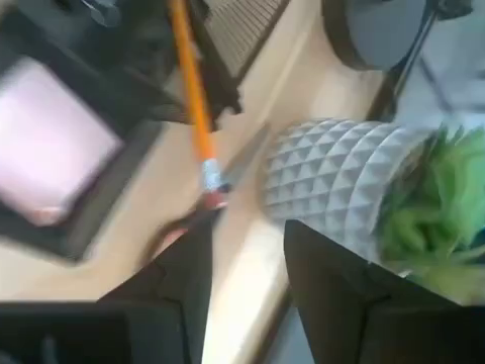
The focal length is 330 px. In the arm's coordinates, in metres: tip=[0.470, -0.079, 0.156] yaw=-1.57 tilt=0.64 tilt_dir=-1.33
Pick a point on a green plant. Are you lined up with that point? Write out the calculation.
Green plant: at (345, 192)
Spot straight below the gripper: (94, 165)
Gap right in the image ≈ 0.161 m
Gap up in the image ≈ -0.022 m
Image right, in the arm's axes = (cos(yaw), sin(yaw)) = (cos(-1.57), sin(-1.57)) = (0.001, -1.000)
Image up, in the arm's axes = (-sin(yaw), cos(yaw)) = (1.000, 0.001)
Move = gap right × image right + gap up × image up = 0.161 × (0.001, -1.000) + (-0.022) × (1.000, 0.001) = (-0.022, -0.161) m
Target = tip + move = (0.470, -0.079) + (-0.022, -0.161) = (0.448, -0.240) m
Length of the move = √((-0.022)² + (-0.161)²) = 0.162 m
Lined up (within 0.02 m)? 0.162 ≥ 0.02, so no
